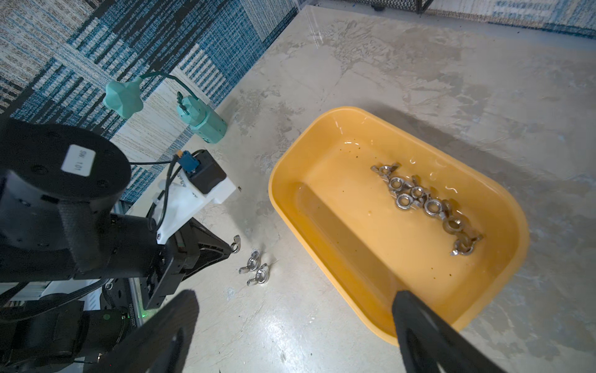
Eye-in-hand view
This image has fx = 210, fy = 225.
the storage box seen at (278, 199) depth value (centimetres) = 29.1
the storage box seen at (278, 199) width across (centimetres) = 16.8
